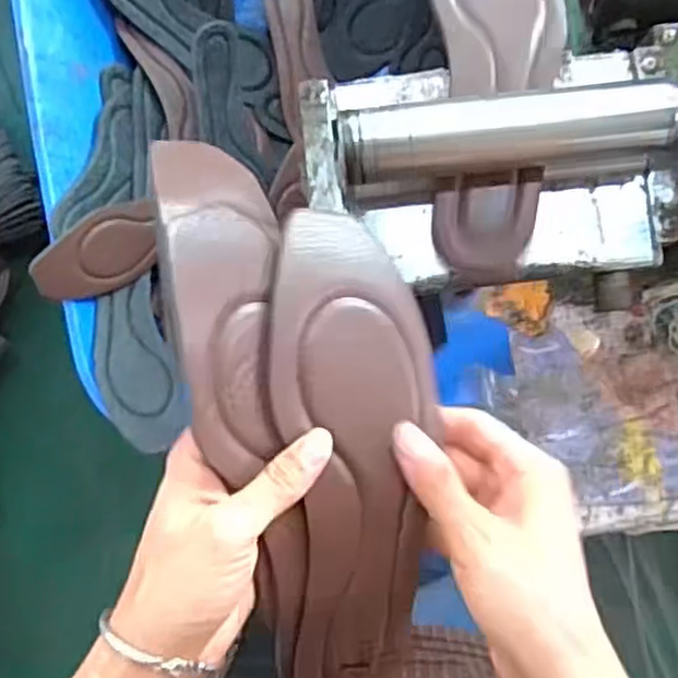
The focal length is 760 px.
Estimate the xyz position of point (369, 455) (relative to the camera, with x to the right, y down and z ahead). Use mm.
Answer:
(14, 51, 337)

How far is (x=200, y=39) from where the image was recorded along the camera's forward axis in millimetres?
764

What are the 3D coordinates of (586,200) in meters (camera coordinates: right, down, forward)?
(0.135, -0.076, 0.405)

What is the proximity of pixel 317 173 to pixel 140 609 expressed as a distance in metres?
0.229

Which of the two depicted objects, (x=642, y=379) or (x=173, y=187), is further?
(x=642, y=379)

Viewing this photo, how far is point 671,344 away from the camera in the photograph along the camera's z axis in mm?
599

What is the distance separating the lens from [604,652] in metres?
0.293

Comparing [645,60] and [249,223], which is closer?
[249,223]

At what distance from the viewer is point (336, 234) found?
1.119ft

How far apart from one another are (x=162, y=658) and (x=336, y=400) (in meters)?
0.120

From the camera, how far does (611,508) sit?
23.71 inches

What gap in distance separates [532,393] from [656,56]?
283mm

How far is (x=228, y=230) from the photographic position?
1.041 feet

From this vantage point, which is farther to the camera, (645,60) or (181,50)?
(181,50)

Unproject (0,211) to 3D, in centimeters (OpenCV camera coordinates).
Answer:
(-50.6, -19.3, 118.0)

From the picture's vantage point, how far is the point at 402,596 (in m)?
0.366

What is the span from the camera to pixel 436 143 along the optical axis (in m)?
0.366

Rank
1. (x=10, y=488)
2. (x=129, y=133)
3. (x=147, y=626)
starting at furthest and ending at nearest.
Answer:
(x=10, y=488) > (x=129, y=133) > (x=147, y=626)

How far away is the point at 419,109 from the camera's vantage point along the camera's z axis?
0.365m

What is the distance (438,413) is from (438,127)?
0.137 meters

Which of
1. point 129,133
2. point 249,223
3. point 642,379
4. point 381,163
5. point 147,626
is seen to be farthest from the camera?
point 129,133

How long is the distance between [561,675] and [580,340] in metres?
0.363

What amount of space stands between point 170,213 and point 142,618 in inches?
6.08
